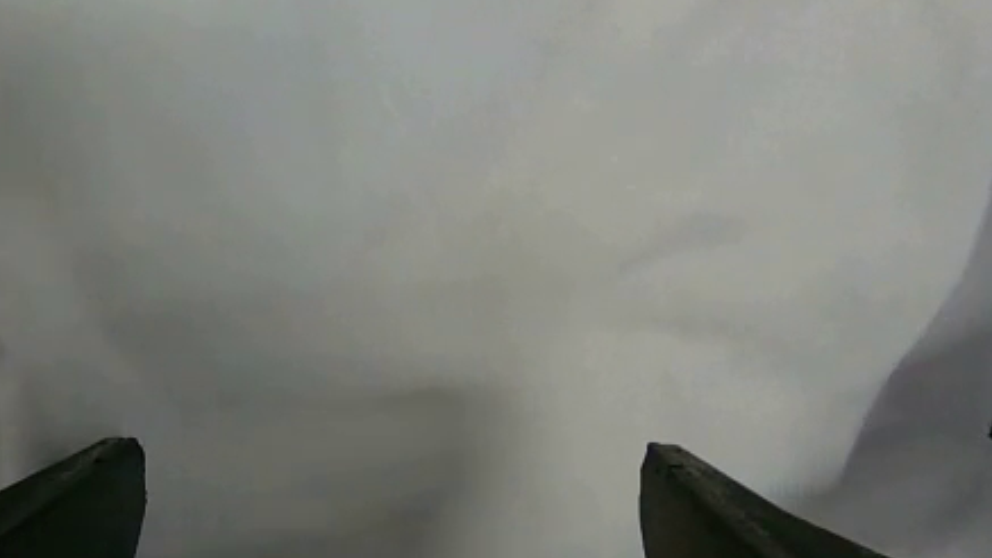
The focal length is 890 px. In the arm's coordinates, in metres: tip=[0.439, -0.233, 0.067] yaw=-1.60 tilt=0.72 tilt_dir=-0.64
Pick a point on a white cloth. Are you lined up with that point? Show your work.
White cloth: at (402, 166)
Where the gripper would land if lowered straight down: (291, 376)
Gap right in the picture ≈ 0.025 m
Gap up in the picture ≈ 0.044 m
Picture right, in the arm's axes = (cos(yaw), sin(yaw)) = (cos(-1.60), sin(-1.60)) = (-0.029, -1.000)
Picture up, in the arm's axes = (-sin(yaw), cos(yaw)) = (1.000, -0.029)
Move = gap right · picture right + gap up · picture up = 0.025 · (-0.029, -1.000) + 0.044 · (1.000, -0.029) = (0.043, -0.026) m
Target = tip + move = (0.439, -0.233) + (0.043, -0.026) = (0.482, -0.259) m
Distance to move = √(0.043² + (-0.026)²) = 0.050 m
Lined up (within 0.02 m)? 0.050 ≥ 0.02, so no
